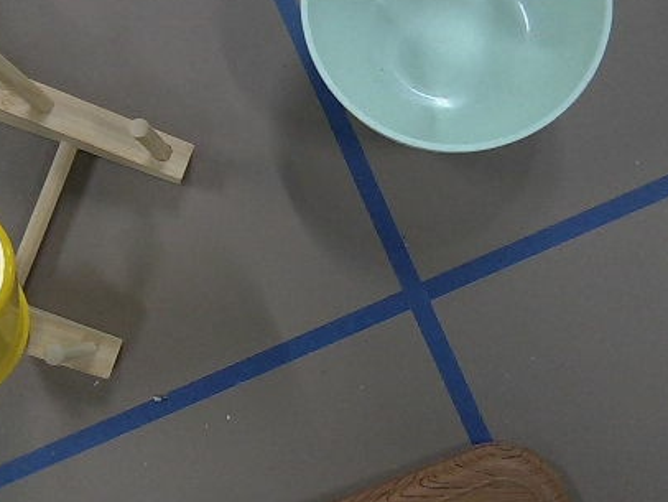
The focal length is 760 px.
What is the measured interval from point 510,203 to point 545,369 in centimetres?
8.2

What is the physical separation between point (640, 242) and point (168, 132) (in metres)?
0.24

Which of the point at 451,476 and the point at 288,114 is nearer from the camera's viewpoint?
the point at 451,476

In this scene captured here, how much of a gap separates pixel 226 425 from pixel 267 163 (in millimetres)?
131

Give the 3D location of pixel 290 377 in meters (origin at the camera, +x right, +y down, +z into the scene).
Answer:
(-0.021, 0.062, 0.374)

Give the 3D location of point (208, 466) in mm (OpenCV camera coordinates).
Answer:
(-61, 104, 370)

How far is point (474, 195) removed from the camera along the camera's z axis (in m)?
0.38

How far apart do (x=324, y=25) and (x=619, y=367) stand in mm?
214

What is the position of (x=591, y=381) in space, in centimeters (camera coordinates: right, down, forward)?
(12.4, 6.2, 37.1)

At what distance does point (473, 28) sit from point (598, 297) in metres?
0.14

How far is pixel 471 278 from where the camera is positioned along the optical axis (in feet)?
1.24

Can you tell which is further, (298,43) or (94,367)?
(298,43)

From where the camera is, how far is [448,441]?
1.211 feet

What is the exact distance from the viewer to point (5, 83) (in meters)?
0.32

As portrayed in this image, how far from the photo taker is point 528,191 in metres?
0.38

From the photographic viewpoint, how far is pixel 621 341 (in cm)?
37.2

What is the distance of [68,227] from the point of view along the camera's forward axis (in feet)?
1.25

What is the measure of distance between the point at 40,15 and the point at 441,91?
0.693 feet

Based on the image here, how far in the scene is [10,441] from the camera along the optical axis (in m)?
0.37

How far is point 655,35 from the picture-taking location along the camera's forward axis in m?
0.38

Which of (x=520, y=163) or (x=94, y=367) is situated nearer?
(x=94, y=367)
